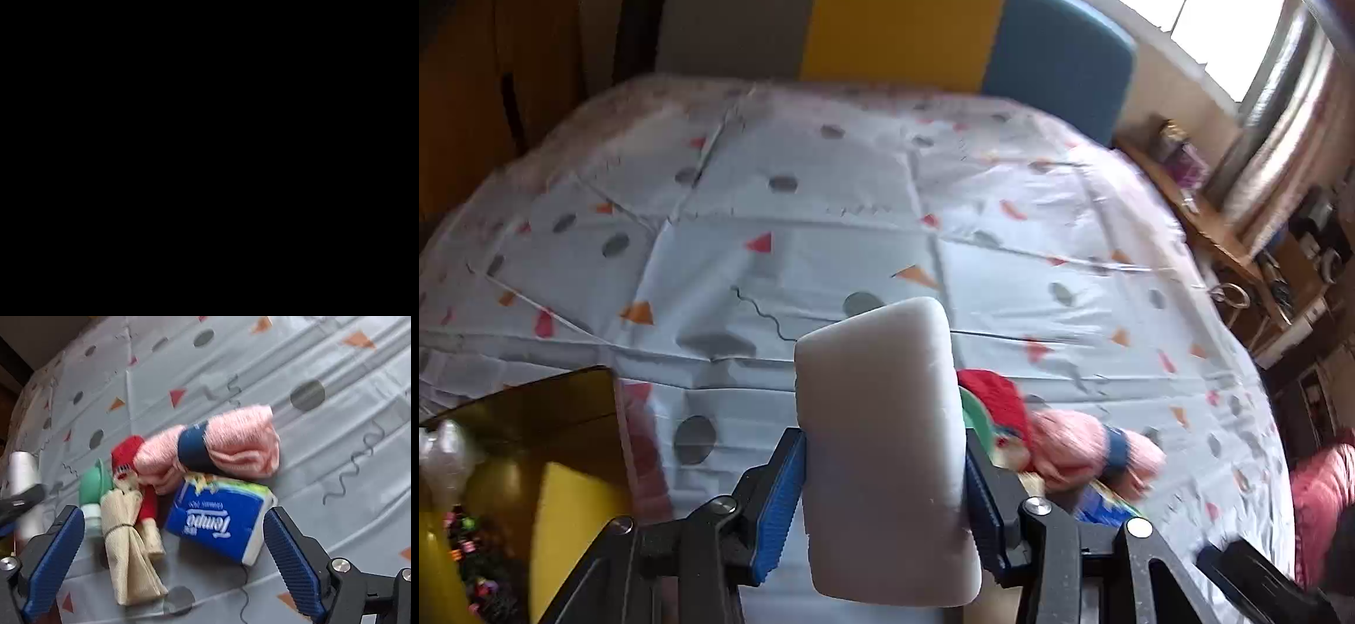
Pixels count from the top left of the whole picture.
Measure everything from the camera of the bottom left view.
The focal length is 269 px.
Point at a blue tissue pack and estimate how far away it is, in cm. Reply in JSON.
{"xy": [218, 519], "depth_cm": 17.2}
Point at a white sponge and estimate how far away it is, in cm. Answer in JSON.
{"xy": [24, 475], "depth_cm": 23.5}
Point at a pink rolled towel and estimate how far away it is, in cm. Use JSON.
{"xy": [218, 445], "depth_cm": 19.0}
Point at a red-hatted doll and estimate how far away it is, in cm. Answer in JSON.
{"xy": [131, 475], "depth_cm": 25.0}
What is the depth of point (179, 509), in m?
0.199
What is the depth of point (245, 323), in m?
0.281
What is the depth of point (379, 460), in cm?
14.0
